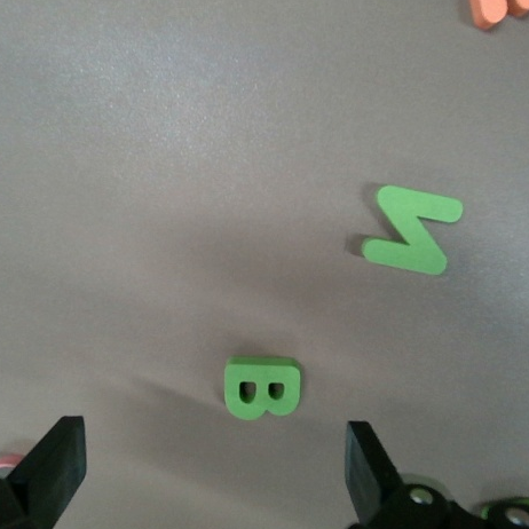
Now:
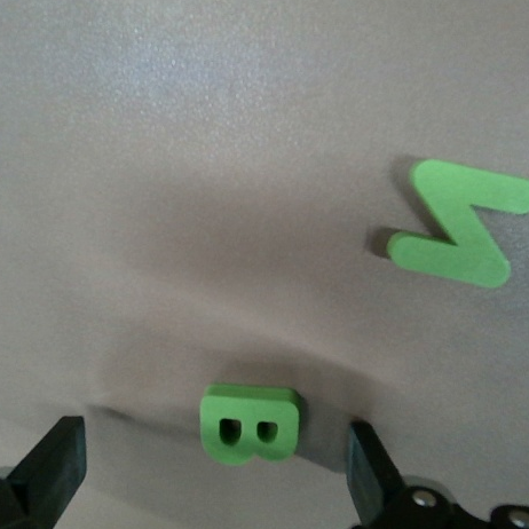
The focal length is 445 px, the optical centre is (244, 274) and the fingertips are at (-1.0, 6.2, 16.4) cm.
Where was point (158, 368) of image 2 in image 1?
[187, 347]
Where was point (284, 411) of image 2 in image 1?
[289, 373]
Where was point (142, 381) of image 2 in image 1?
[176, 356]
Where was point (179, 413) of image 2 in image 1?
[206, 381]
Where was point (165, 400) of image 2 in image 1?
[195, 370]
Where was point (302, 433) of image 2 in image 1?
[303, 393]
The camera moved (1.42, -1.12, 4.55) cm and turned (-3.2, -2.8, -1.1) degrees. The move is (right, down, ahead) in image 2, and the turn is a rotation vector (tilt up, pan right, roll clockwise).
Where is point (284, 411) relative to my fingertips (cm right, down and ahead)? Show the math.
Match in image 1: (289, 373)
Lens distortion: small
With the camera's turn undone = (289, 373) rotated by (3.2, 2.8, 1.1) degrees = (309, 349)
Shift in y = 349 - 411 = -62 px
Pixels from centre = 349 - 274 = 75 px
Depth = (focal length × move down - pixels from centre × move ahead) / shift = (445 × (-1.12) - 75 × 4.55) / (-62) = (-498.4 - 341.25) / (-62) = -839.65 / (-62) = 13.5 cm
Right of the camera = (x - centre x) × depth / focal length = (284 - 244) × 13.5 / 445 = 1.2 cm
Down from the camera = (y - centre y) × depth / focal length = (411 - 274) × 13.5 / 445 = 4.2 cm
From the fingertips = (right, down, depth) - fingertips = (1.2, 4.2, 13.5) - (-1.0, 6.2, 16.4) = (2.2, -2.0, -2.9) cm
If I closed now, would that point be between the fingertips? no
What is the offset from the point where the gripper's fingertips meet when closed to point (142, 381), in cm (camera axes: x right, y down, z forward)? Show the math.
Match in image 1: (176, 356)
Lens distortion: small
With the camera's turn undone = (176, 356) rotated by (3.2, 2.8, 1.1) degrees = (197, 329)
Shift in x = 197 - 142 = 55 px
Pixels from centre = 197 - 244 = -47 px
Depth = (focal length × move right - pixels from centre × move ahead) / shift = (445 × 1.42 - (-47) × 4.55) / 55 = (631.9 - (-213.85)) / 55 = 845.75 / 55 = 15.4 cm
Right of the camera = (x - centre x) × depth / focal length = (142 - 244) × 15.4 / 445 = -3.5 cm
Down from the camera = (y - centre y) × depth / focal length = (381 - 274) × 15.4 / 445 = 3.7 cm
From the fingertips = (right, down, depth) - fingertips = (-3.5, 3.7, 15.4) - (-1.0, 6.2, 16.4) = (-2.5, -2.5, -1.0) cm
If I closed now, would that point be between the fingertips? no
